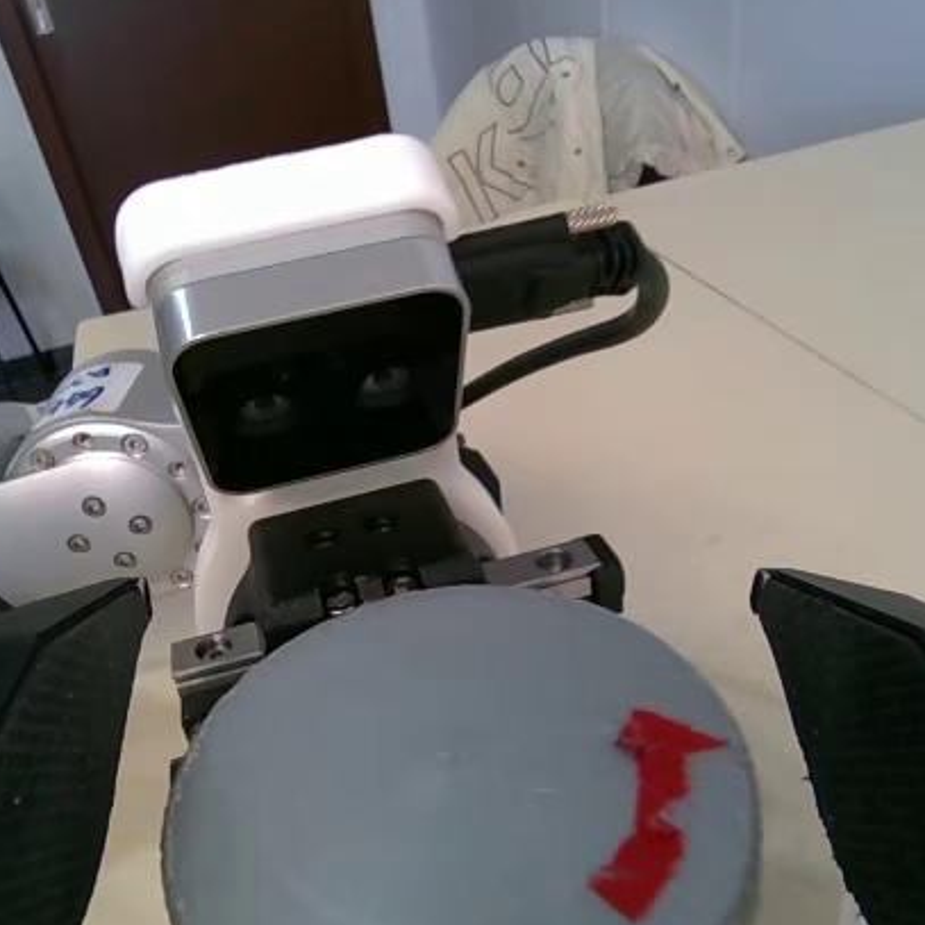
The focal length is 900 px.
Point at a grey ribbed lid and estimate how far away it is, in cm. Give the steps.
Pixel: (403, 805)
Edge pixels: (164, 834), (757, 834)
Span in the image = 757 - 164 = 593 px
Actual span ≈ 4.9 cm
Distance from the camera = focal length · actual span / span in the image = 900 · 4.9 / 593 = 7.4 cm
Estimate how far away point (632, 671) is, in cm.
7.9
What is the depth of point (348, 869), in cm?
6.8
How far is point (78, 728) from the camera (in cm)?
7.9
